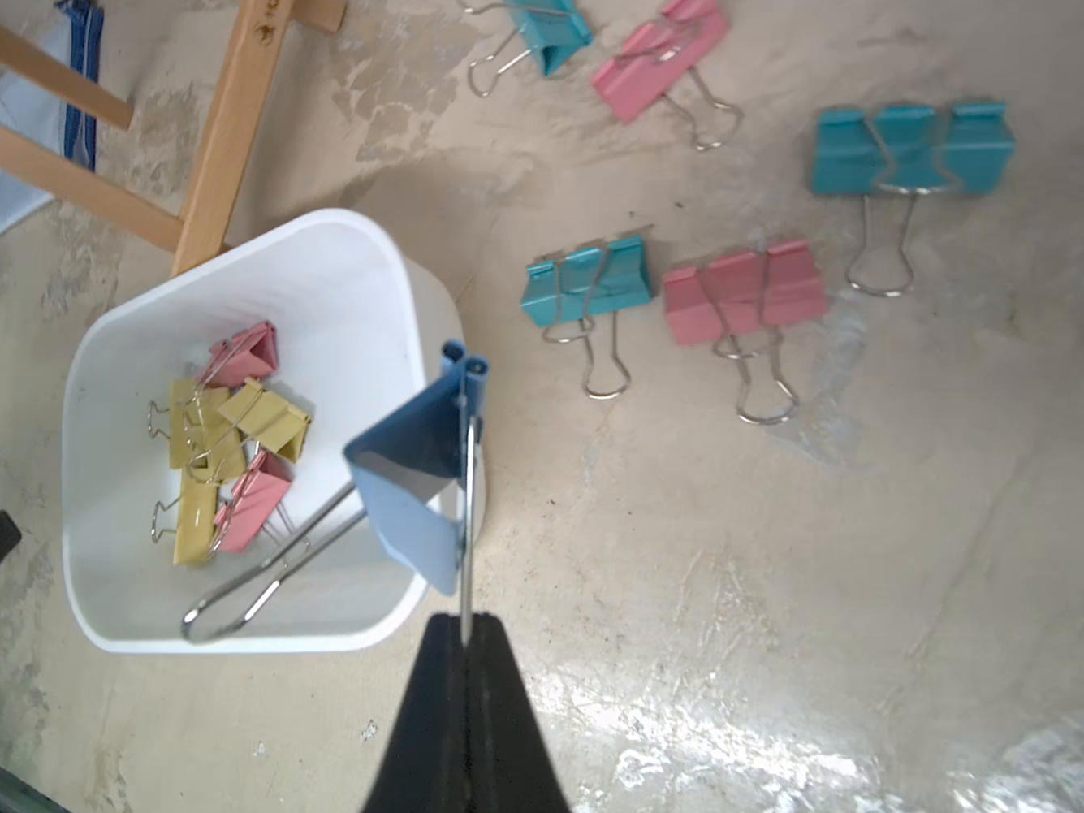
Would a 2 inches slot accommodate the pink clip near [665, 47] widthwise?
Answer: yes
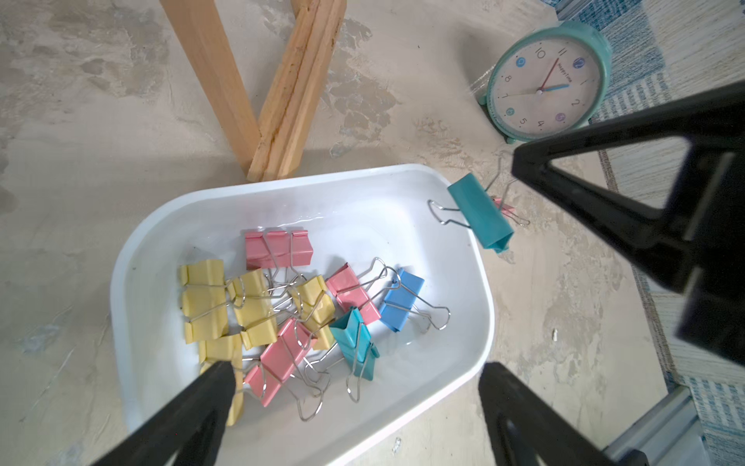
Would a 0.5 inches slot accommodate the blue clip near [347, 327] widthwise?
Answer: no
